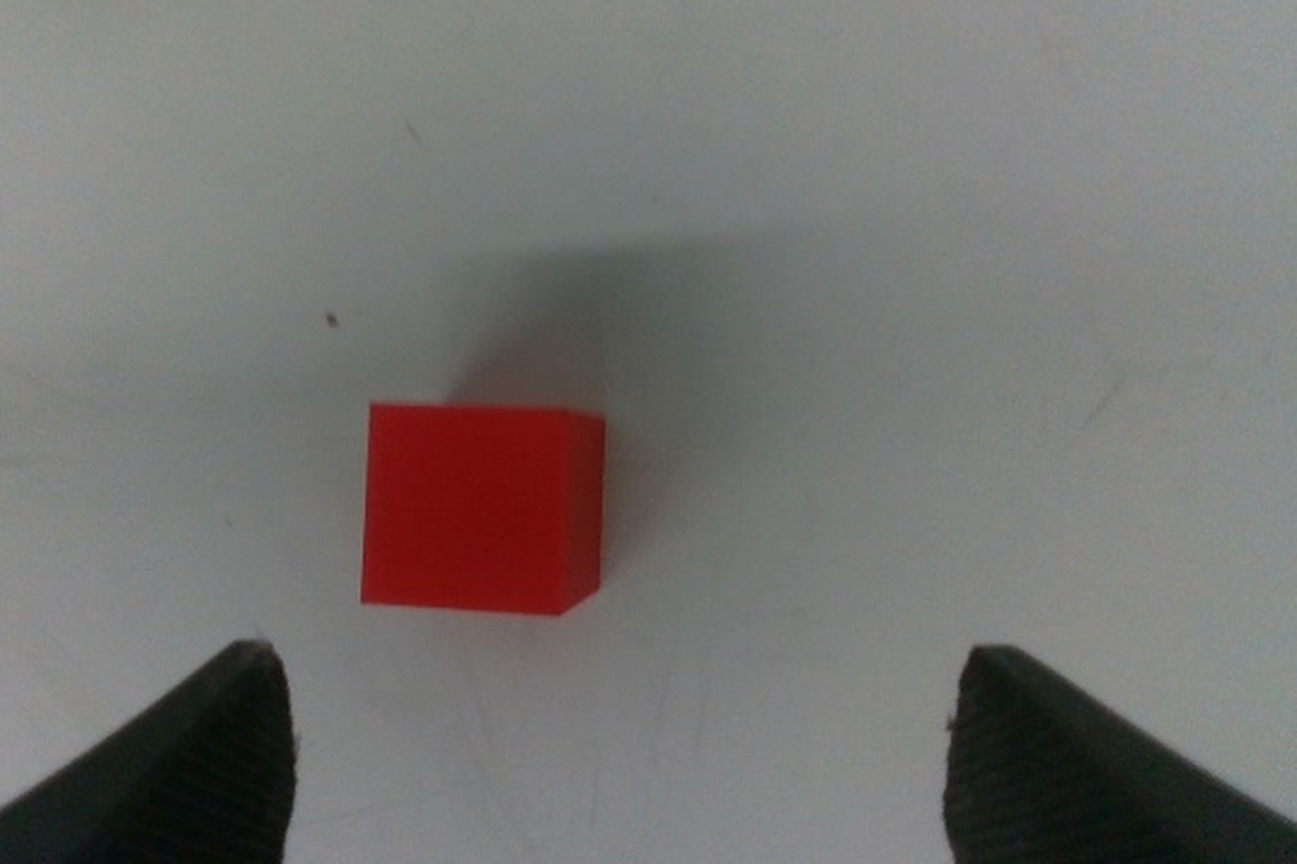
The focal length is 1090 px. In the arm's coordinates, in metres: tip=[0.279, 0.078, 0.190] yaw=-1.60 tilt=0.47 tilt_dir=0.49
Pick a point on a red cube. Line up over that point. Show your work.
Red cube: at (482, 473)
Spot straight below the gripper: (747, 578)
Offset right in the image ≈ -0.053 m
Offset up in the image ≈ 0.026 m
Image right, in the arm's axes = (cos(yaw), sin(yaw)) = (cos(-1.60), sin(-1.60)) = (-0.029, -1.000)
Image up, in the arm's axes = (-sin(yaw), cos(yaw)) = (1.000, -0.029)
Move = offset right × image right + offset up × image up = -0.053 × (-0.029, -1.000) + 0.026 × (1.000, -0.029) = (0.028, 0.052) m
Goal = tip + move = (0.279, 0.078) + (0.028, 0.052) = (0.307, 0.130) m
Distance to move = √(0.028² + 0.052²) = 0.059 m
Lined up already (within 0.02 m)? 0.059 ≥ 0.02, so no
